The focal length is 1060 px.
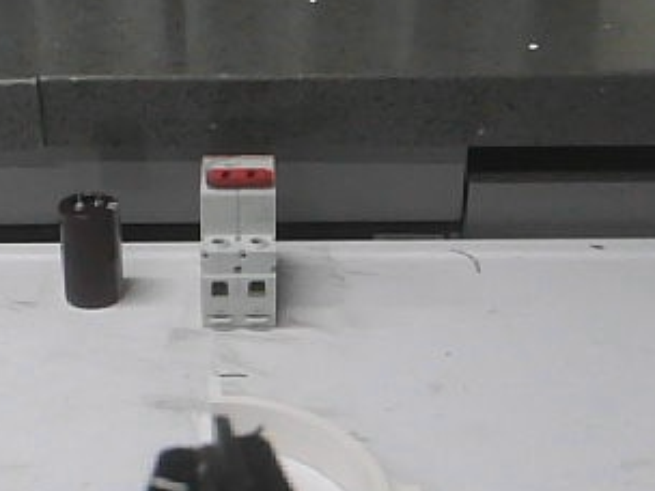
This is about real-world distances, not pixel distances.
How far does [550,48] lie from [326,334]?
8.41 inches

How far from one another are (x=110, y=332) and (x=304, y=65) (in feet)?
0.58

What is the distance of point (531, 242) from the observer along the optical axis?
1.966ft

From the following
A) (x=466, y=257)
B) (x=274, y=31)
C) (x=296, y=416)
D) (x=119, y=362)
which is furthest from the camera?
(x=274, y=31)

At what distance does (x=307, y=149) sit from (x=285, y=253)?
0.06 metres

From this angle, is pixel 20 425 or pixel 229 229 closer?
pixel 20 425

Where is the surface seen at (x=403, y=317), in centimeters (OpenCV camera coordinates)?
(3.6, 3.5, 52.1)

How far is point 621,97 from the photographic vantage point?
562mm

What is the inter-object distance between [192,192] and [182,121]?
4.8cm

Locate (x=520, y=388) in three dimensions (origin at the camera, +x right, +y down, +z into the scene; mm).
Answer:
(82, 62, 472)

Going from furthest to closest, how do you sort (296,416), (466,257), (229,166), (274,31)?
1. (274,31)
2. (466,257)
3. (229,166)
4. (296,416)

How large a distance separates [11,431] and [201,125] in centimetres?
20.0

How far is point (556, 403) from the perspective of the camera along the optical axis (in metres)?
0.46

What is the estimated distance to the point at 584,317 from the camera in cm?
52.7

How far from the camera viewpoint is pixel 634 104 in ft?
1.85

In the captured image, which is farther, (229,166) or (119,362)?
(229,166)

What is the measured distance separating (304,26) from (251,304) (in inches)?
8.24

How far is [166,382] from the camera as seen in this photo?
18.28 inches

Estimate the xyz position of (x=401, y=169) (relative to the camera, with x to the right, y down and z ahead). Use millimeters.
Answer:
(40, -42, 587)

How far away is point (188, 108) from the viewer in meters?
0.55

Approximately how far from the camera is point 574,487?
1.358 ft

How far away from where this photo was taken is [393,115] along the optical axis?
1.832 feet

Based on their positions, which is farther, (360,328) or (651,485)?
(360,328)
